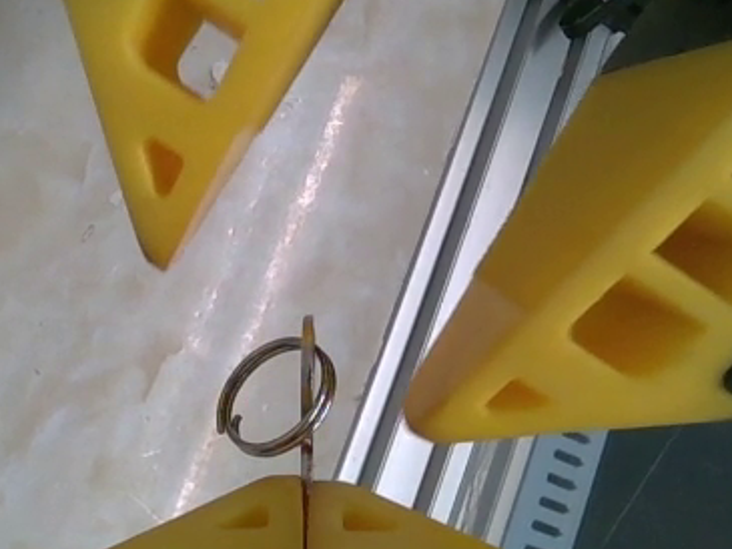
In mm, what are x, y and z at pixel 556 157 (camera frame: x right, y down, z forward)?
(27, -17, 116)

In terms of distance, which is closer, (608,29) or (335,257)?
(335,257)

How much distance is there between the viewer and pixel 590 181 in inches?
3.82

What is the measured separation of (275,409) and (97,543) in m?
0.079

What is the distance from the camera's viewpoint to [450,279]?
1.109ft

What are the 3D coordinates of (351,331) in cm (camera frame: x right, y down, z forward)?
(-0.6, 2.3, 32.0)

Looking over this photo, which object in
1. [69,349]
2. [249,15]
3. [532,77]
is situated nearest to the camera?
[249,15]

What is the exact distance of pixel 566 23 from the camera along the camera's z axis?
35.8cm

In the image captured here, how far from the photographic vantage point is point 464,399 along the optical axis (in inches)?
3.64

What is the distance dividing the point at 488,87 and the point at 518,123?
2.2 centimetres

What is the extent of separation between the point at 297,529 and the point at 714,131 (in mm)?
55

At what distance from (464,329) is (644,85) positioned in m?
0.038

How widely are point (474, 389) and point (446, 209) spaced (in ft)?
0.822

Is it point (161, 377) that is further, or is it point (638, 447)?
point (638, 447)

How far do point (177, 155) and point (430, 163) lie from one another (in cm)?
25.5

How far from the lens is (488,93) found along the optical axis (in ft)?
1.138

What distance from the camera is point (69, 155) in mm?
265

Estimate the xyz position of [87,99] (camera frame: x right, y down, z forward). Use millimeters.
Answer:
(-98, -62, 267)

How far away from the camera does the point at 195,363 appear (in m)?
0.289

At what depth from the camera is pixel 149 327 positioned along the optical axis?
280mm

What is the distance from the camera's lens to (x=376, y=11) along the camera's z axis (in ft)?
1.053

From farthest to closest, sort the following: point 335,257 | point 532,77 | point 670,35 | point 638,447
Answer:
point 638,447
point 532,77
point 335,257
point 670,35
